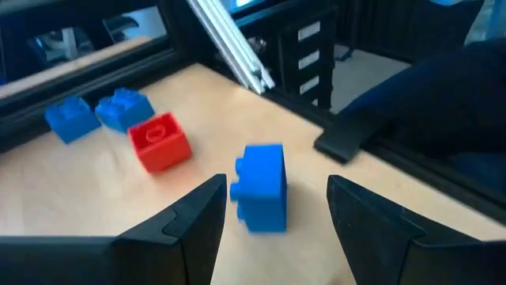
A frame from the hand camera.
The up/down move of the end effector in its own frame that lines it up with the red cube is 0.1 in up.
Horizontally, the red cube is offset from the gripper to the left.
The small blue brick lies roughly 0.3 in from the fingertips.
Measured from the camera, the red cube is 6.2 in away.
